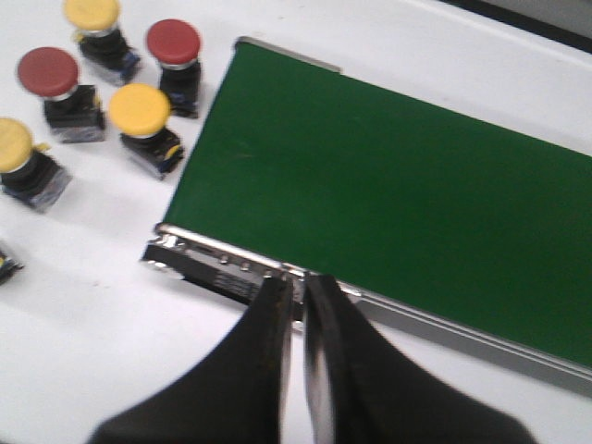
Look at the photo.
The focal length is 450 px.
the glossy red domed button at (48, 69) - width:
3.7 centimetres
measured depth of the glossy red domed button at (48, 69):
29.5 centimetres
